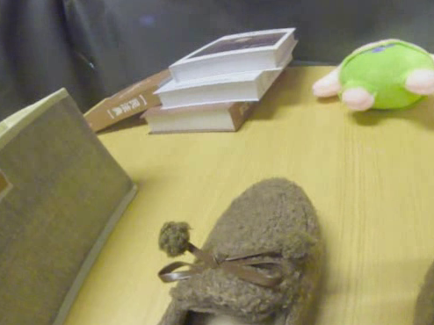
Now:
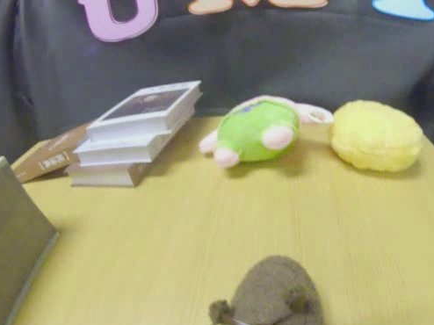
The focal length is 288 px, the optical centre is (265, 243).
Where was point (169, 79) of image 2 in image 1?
[255, 28]
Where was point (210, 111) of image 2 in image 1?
[307, 63]
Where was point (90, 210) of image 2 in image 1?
[178, 158]
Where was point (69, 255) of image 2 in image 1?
[150, 215]
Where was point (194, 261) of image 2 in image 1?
[339, 225]
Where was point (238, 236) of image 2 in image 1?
[392, 196]
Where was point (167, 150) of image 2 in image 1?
[272, 92]
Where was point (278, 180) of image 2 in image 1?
[414, 133]
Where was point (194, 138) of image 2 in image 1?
[301, 83]
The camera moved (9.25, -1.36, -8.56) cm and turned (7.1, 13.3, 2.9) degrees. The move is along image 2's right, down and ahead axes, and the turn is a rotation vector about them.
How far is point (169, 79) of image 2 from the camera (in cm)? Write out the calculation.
In image 1: (255, 28)
Lens distortion: too large to triangulate
Estimated depth ≈ 71.4 cm
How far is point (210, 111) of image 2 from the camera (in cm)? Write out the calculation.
In image 1: (307, 63)
Lens distortion: too large to triangulate
Estimated depth ≈ 74.8 cm
